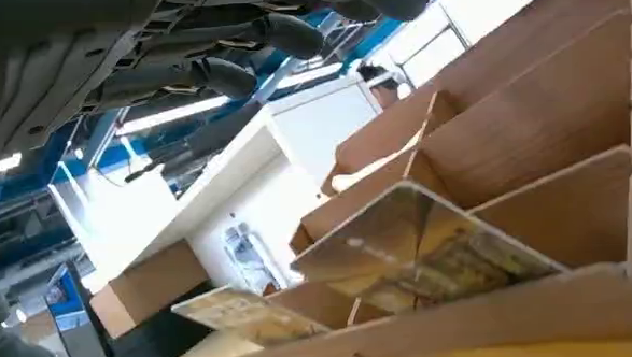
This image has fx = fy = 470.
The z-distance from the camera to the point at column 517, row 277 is 0.11 m.
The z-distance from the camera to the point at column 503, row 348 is 0.11 m.
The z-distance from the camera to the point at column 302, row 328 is 0.17 m.
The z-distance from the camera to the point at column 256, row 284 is 0.86 m.
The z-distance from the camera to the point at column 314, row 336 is 0.17 m.
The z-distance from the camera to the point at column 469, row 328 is 0.12 m.
